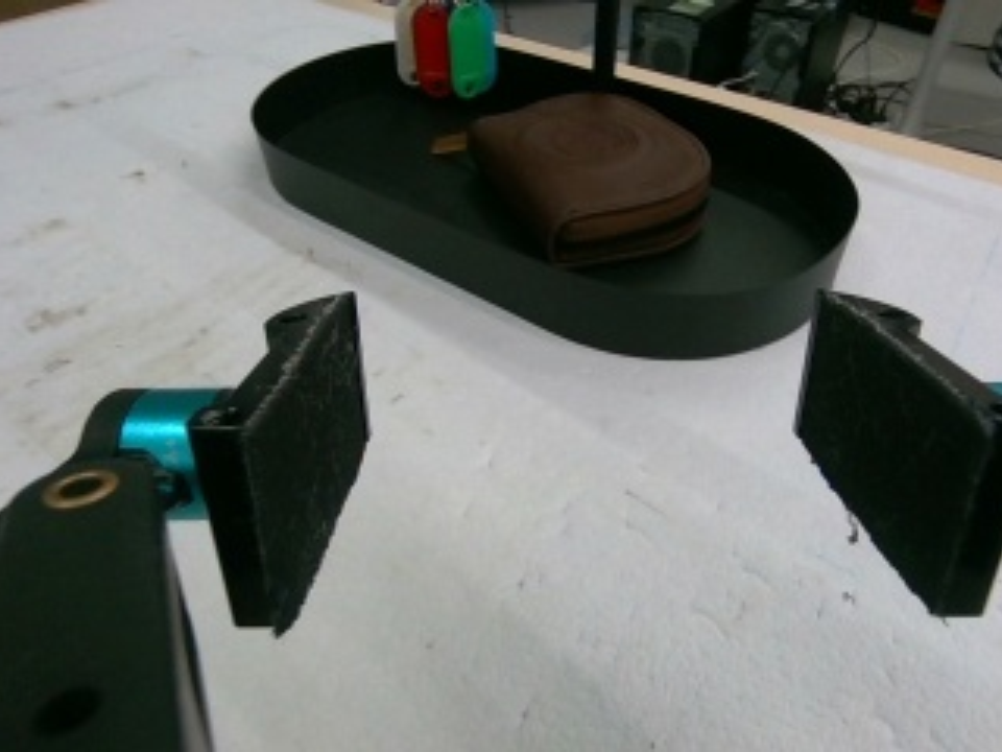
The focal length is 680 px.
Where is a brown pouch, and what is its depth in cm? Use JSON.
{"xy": [596, 167], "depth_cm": 28.4}
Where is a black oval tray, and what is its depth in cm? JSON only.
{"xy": [706, 302], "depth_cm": 22.4}
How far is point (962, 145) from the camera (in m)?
1.720
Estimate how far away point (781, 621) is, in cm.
17.1
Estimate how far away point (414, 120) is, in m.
0.384
